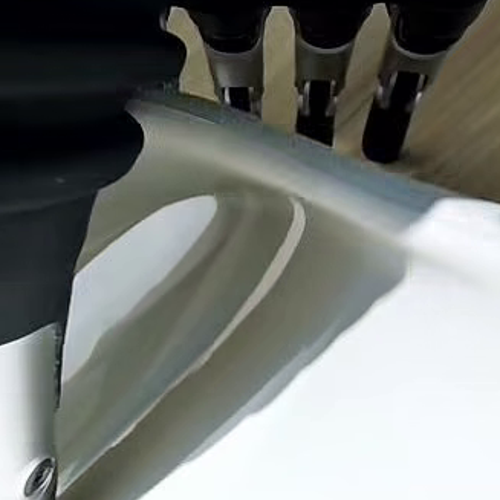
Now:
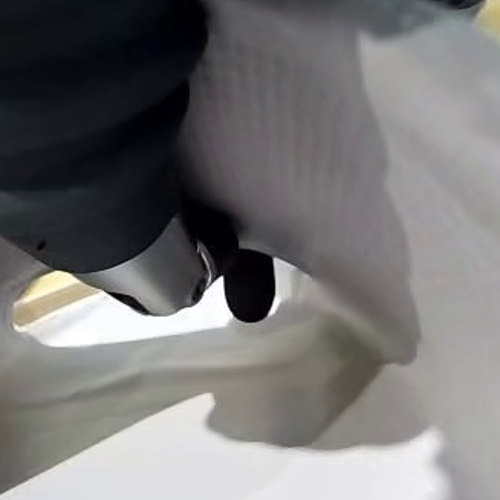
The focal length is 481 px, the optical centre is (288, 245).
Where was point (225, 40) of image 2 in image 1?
moved
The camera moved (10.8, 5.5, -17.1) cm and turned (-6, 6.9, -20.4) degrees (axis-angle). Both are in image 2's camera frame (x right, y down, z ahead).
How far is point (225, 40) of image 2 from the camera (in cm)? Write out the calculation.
Match in image 1: it moved, so can't triangulate
Depth by eye: about 6.7 cm
